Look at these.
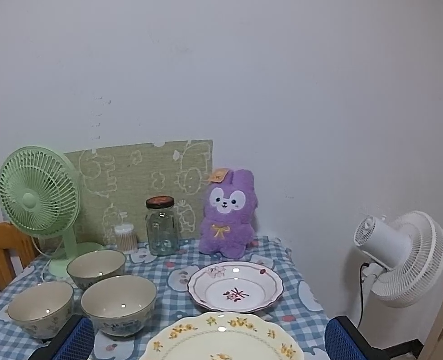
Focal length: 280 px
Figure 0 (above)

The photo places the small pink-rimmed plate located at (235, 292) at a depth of 50 cm.
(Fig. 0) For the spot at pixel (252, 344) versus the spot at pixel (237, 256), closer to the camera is the spot at pixel (252, 344).
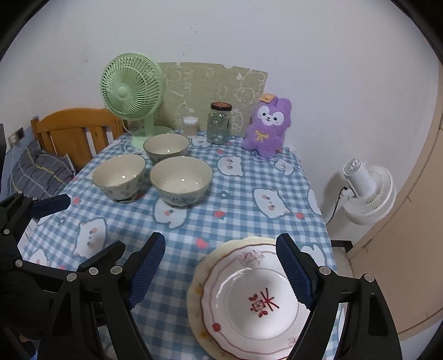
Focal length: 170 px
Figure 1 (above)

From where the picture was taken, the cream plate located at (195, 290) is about 19 cm away.
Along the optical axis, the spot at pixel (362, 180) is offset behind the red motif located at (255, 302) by 29 cm.
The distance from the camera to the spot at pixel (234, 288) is 22 cm.
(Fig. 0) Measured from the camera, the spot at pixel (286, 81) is 73 cm away.
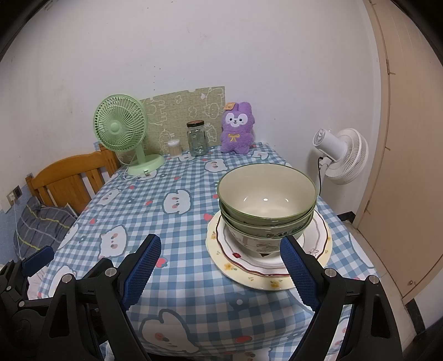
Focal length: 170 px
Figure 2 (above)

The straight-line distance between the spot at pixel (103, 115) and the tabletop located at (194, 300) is 59 cm.
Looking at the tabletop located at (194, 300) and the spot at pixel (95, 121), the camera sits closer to the tabletop located at (194, 300).
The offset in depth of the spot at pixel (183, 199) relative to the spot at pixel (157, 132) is -27 cm.
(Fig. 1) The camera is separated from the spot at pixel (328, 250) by 30 cm.
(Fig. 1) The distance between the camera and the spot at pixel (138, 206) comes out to 34 cm.
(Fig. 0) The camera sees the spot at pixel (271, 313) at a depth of 44 cm.
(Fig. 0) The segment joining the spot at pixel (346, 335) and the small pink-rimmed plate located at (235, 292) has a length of 45 cm.
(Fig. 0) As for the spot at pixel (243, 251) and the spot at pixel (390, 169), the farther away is the spot at pixel (390, 169).
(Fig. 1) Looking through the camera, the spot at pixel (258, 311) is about 19 cm away.
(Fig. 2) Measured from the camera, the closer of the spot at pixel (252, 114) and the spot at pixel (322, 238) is the spot at pixel (322, 238).
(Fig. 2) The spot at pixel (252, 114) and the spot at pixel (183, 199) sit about 52 cm from each other.
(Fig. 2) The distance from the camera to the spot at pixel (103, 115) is 44 cm.
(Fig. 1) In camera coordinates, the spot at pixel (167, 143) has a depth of 46 cm.
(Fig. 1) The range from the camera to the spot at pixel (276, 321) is 18 cm.
